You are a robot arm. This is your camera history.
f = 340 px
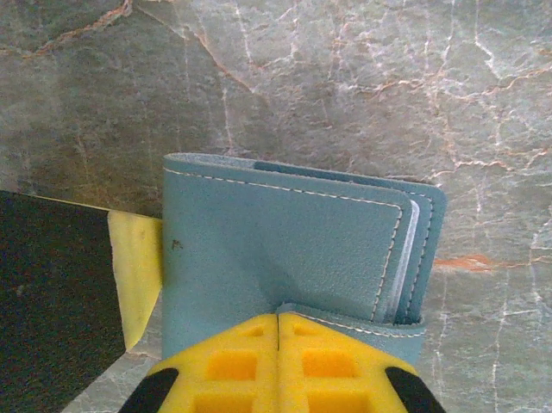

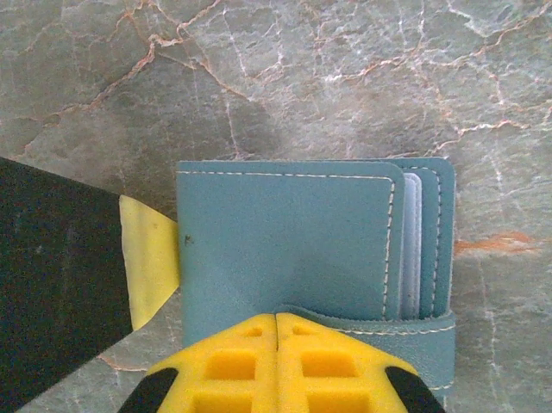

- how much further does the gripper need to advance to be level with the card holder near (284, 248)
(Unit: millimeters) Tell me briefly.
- It's 8 mm.
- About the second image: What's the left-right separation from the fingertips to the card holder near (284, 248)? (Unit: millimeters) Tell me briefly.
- 1 mm to the right, more or less.
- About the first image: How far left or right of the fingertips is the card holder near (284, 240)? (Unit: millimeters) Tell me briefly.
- Roughly 1 mm to the right for the card holder near (284, 240).
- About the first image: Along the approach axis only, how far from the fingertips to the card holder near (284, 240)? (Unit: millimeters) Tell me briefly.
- That'd be 9 mm.
